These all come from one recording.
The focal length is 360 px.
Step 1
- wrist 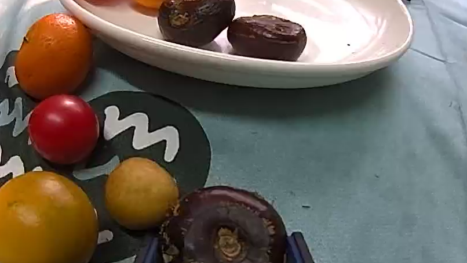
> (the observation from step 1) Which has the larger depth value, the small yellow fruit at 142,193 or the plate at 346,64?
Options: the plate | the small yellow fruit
the plate
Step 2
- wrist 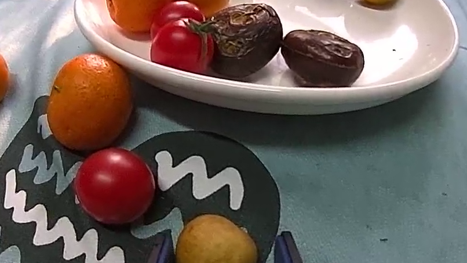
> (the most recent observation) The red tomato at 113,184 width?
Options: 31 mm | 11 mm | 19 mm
31 mm
